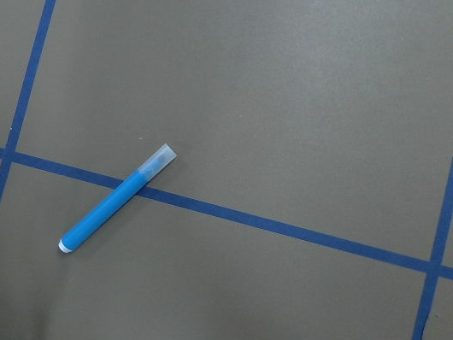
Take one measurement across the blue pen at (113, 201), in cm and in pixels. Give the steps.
Actual size ≈ 13.1 cm
Edges: (62, 249), (170, 149)
Apparent size = √((170 - 62)² + (249 - 149)²) = 147 px
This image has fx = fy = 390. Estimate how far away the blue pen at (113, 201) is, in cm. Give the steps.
Distance from the camera = focal length × actual size / apparent size = 390 × 13.1 / 147 = 34.8 cm
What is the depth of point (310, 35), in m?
0.362
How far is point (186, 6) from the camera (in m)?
0.373
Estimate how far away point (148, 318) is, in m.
0.350
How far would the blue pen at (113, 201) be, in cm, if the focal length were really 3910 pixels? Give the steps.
Distance from the camera = focal length × actual size / apparent size = 3910 × 13.1 / 147 = 348.4 cm
